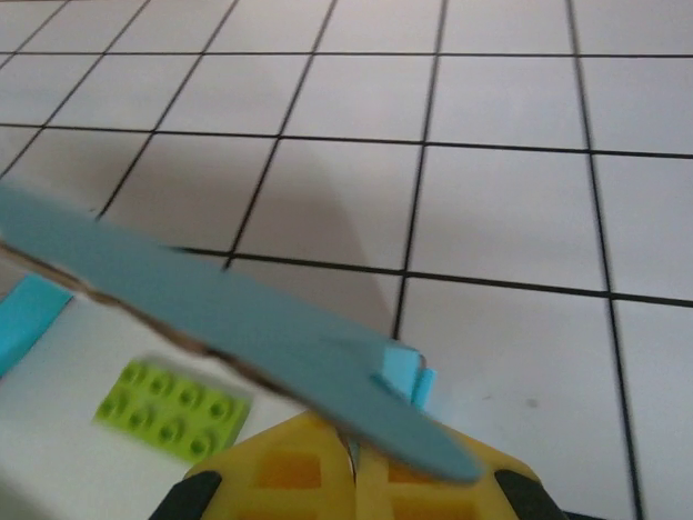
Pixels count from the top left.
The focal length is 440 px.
- pixel (x=519, y=262) observed depth: 22.8 centimeters
- depth to pixel (x=156, y=75): 37.0 centimeters
- pixel (x=566, y=461) range from camera: 17.4 centimeters
- pixel (x=58, y=107) ↔ pixel (x=288, y=219) distance: 24.9 centimeters
- camera-nearest of pixel (x=53, y=186) and pixel (x=58, y=107): pixel (x=53, y=186)
- pixel (x=288, y=219) range from camera: 26.3 centimeters
- camera range to pixel (x=158, y=212): 27.9 centimeters
